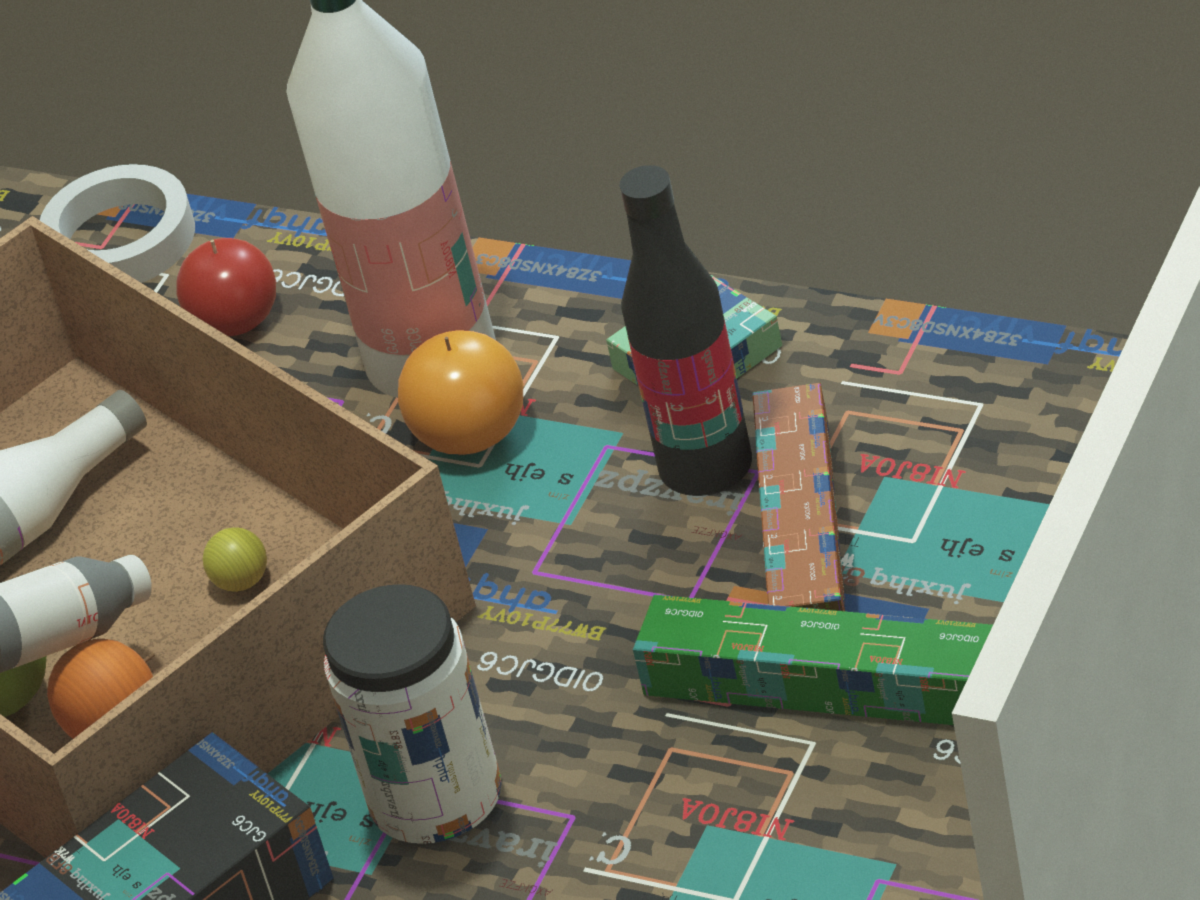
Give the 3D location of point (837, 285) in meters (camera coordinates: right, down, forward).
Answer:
(0.231, -0.160, 4.135)

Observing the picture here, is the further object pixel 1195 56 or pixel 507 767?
pixel 1195 56

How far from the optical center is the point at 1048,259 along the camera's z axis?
161.77 inches

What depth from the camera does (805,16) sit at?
14.611 ft

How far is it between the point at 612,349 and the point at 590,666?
10.29 inches

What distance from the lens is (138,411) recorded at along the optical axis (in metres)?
2.735

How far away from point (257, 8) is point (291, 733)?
7.223 feet

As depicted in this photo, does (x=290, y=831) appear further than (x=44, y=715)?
No

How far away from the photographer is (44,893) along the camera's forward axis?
240.7cm

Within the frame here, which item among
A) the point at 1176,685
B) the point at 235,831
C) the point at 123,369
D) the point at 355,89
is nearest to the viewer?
the point at 1176,685

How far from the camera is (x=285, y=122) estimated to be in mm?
4476

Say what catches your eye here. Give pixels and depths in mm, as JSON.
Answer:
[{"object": "ball", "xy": [234, 559], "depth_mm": 2624}]

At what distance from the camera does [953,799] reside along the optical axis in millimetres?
2428

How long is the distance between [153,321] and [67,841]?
0.393m

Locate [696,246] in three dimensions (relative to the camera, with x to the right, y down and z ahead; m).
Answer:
(0.096, -0.202, 4.214)

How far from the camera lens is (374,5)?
4599mm

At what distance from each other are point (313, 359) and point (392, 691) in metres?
0.468

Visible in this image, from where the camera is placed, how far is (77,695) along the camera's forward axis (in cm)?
252.7
